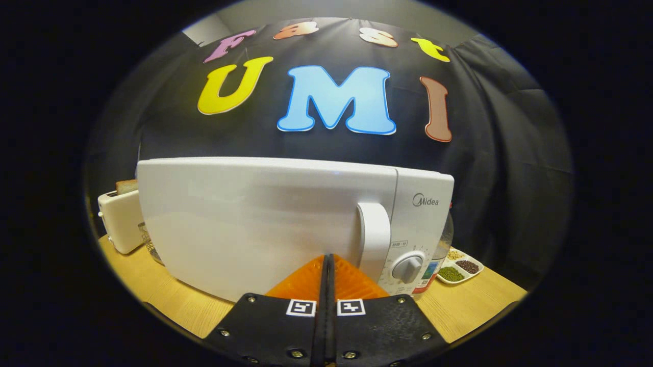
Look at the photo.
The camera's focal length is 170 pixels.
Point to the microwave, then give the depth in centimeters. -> column 255, row 224, 13 centimetres
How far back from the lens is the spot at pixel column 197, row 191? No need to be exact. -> Roughly 12 centimetres.
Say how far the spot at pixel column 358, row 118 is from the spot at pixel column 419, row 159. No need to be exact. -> Close to 24 centimetres.
